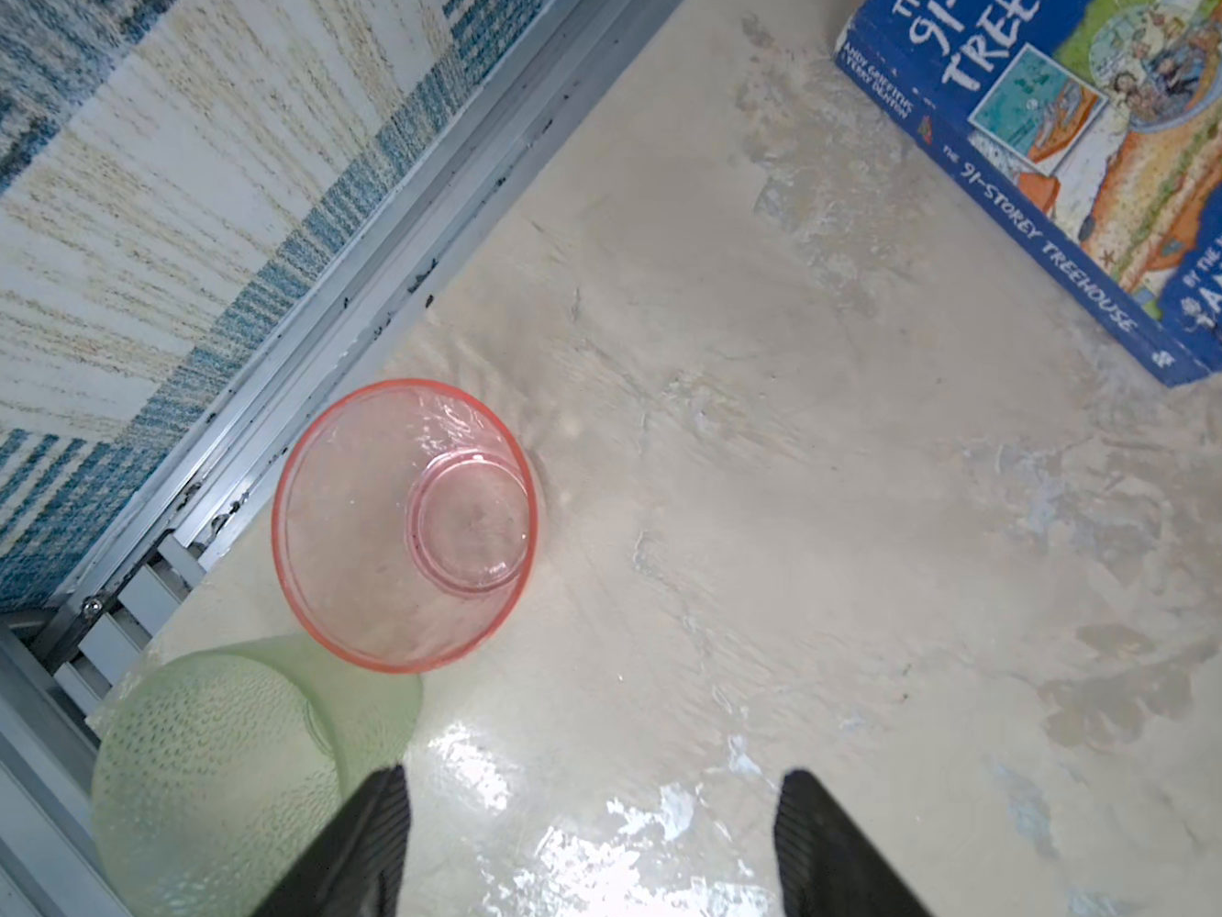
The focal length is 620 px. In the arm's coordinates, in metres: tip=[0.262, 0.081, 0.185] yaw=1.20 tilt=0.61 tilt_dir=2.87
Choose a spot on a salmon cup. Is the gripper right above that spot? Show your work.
Salmon cup: pixel (406, 524)
Spot straight below the gripper: (609, 640)
Error right in the image ≈ -0.090 m
Error up in the image ≈ 0.047 m
Image right, in the arm's axes = (cos(yaw), sin(yaw)) = (cos(1.20), sin(1.20)) = (0.362, 0.932)
Image up, in the arm's axes = (-sin(yaw), cos(yaw)) = (-0.932, 0.362)
Move = error right * image right + error up * image up = -0.090 * (0.362, 0.932) + 0.047 * (-0.932, 0.362) = (-0.076, -0.067) m
Target = tip + move = (0.262, 0.081) + (-0.076, -0.067) = (0.186, 0.014) m
Length of the move = sqrt((-0.076)^2 + (-0.067)^2) = 0.101 m
Lined up (within 0.02 m)? 0.101 >= 0.02, so no
